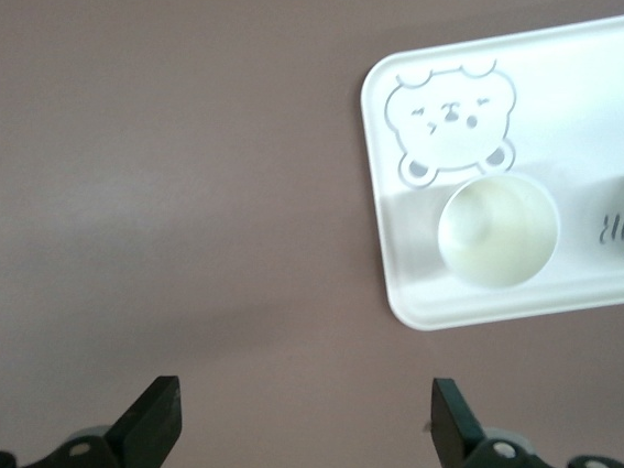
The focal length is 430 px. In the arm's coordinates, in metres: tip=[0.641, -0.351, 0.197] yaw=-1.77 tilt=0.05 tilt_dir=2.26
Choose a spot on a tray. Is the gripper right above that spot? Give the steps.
Tray: pixel (593, 93)
Going straight down, the gripper lands at: (328, 282)
Error right in the image ~ 0.210 m
Error up in the image ~ 0.151 m
Image right, in the arm's axes = (cos(yaw), sin(yaw)) = (cos(-1.77), sin(-1.77)) = (-0.198, -0.980)
Image up, in the arm's axes = (-sin(yaw), cos(yaw)) = (0.980, -0.198)
Move = error right * image right + error up * image up = 0.210 * (-0.198, -0.980) + 0.151 * (0.980, -0.198) = (0.106, -0.236) m
Goal = tip + move = (0.641, -0.351) + (0.106, -0.236) = (0.747, -0.587) m
Length of the move = sqrt(0.106**2 + (-0.236)**2) = 0.259 m
Lined up (within 0.02 m)? 0.259 >= 0.02, so no
